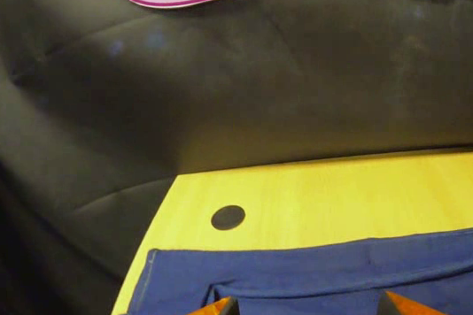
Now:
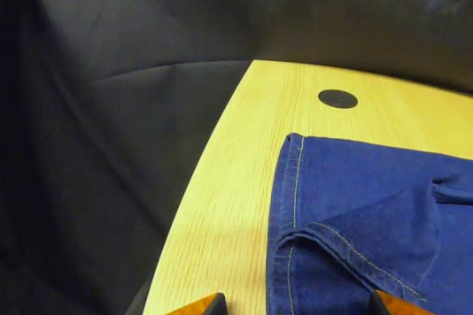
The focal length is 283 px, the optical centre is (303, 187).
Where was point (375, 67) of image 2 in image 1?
[282, 158]
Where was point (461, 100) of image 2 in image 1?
[374, 168]
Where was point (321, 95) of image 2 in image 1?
[215, 216]
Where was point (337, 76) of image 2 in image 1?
[238, 181]
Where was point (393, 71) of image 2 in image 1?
[294, 158]
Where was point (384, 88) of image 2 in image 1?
[282, 183]
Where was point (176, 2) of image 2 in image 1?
[93, 144]
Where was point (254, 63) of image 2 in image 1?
[177, 180]
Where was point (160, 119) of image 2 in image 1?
[127, 233]
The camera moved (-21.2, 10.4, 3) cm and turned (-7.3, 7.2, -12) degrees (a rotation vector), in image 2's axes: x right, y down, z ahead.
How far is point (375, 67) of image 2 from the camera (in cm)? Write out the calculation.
Match in image 1: (282, 158)
Lens distortion: too large to triangulate
Depth: about 43.4 cm
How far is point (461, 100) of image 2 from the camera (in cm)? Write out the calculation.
Match in image 1: (374, 168)
Lens distortion: too large to triangulate
Depth: about 43.4 cm
